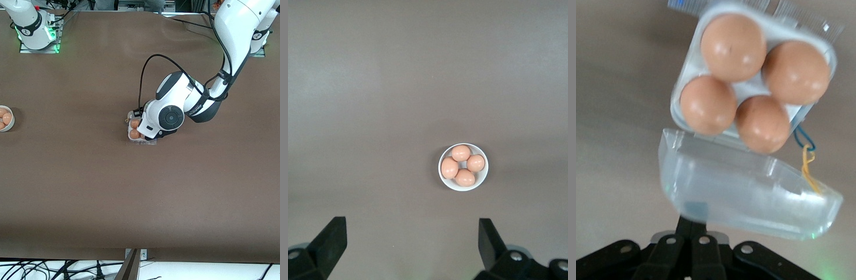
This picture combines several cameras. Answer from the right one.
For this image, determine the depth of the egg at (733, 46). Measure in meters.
0.154 m or so.
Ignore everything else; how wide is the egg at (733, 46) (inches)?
Around 1.6 in across.
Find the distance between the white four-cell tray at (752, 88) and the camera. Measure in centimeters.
That's 19.0 cm.
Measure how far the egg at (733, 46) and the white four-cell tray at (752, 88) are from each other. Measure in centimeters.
Looks like 4.5 cm.
